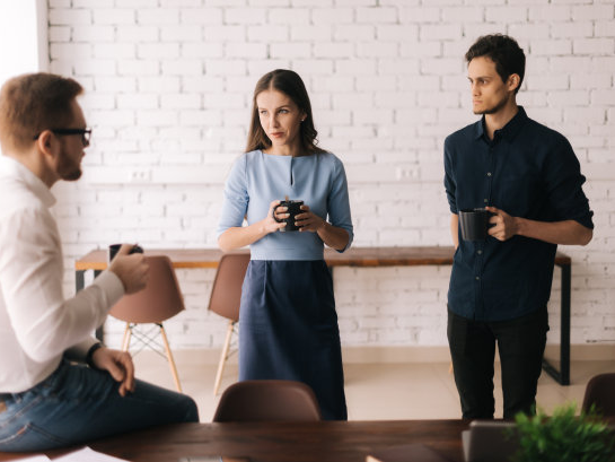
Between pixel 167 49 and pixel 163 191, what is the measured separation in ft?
2.98

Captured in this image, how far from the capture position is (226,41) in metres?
4.15

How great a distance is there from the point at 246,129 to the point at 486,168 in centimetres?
226

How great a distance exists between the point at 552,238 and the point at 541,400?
1.91 meters

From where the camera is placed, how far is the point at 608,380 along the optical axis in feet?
5.97

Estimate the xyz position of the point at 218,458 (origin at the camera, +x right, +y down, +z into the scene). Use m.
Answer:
(-0.18, 0.46, 1.31)

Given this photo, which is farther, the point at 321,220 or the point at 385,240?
the point at 385,240

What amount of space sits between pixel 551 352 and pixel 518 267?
2502 millimetres

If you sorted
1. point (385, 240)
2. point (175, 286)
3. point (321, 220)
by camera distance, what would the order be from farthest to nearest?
point (385, 240) > point (175, 286) > point (321, 220)

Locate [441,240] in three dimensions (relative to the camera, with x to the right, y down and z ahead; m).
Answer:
(0.89, 0.06, 4.34)

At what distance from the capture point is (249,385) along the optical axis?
1730 millimetres

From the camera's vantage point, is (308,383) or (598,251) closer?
(308,383)

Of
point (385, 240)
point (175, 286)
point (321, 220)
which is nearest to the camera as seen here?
point (321, 220)

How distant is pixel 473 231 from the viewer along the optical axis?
2.00 meters

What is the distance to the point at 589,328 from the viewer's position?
14.5 ft

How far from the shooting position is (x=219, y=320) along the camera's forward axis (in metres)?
4.37

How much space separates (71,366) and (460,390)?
144 cm

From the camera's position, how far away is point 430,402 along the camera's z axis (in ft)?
12.1

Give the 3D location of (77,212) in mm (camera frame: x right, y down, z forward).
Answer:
(-1512, -119, 4269)

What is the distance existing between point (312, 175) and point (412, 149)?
2.14 metres

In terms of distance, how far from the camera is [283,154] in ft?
7.56

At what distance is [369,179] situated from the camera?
14.0 feet

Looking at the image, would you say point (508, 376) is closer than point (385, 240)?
Yes
